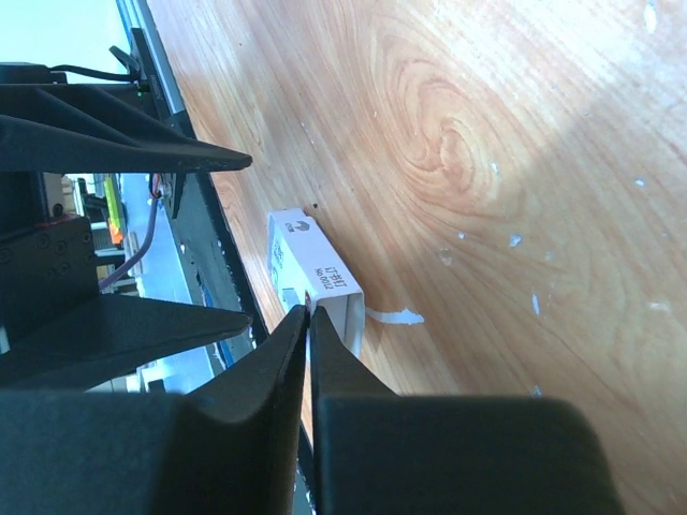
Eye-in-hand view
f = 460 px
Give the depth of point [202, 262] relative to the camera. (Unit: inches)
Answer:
Roughly 14 inches from the viewpoint.
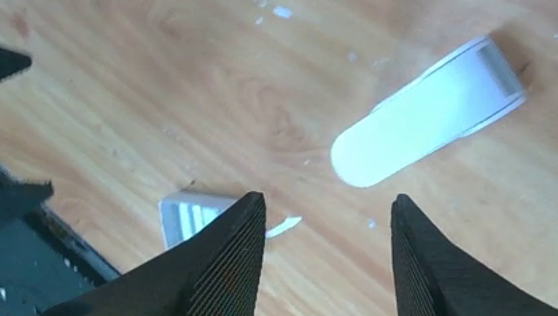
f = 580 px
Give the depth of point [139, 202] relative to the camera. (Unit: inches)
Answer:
Roughly 14 inches from the viewpoint.
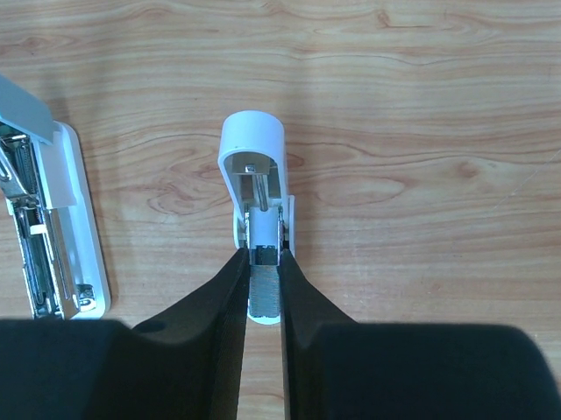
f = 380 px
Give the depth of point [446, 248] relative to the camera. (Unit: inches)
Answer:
Roughly 7 inches from the viewpoint.
